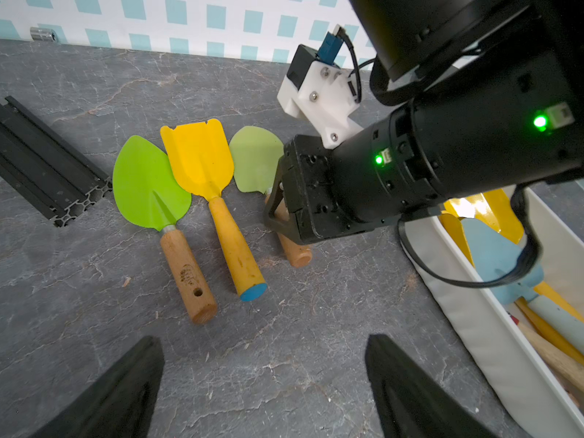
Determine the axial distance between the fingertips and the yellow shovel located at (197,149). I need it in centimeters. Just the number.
22.3
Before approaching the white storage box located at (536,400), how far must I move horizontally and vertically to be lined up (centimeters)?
22.0 right, 12.7 down
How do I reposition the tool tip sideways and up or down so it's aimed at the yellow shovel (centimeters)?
7.3 left, 1.9 up
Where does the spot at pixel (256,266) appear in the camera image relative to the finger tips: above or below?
above
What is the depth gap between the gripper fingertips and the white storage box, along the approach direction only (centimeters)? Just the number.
4.8
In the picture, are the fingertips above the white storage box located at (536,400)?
yes
